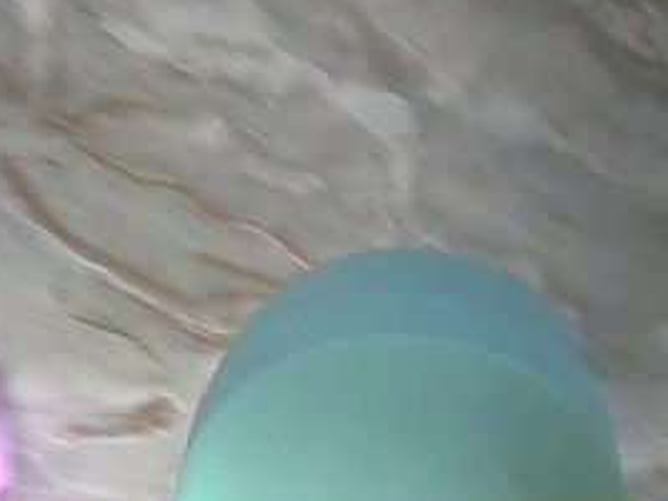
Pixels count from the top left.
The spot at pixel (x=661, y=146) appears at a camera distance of 12 cm.
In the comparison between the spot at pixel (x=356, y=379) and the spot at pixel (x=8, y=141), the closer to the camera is the spot at pixel (x=356, y=379).
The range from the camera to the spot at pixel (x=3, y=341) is 18 cm.
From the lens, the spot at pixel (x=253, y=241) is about 15 cm away.
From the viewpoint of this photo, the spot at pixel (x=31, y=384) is 18 cm away.
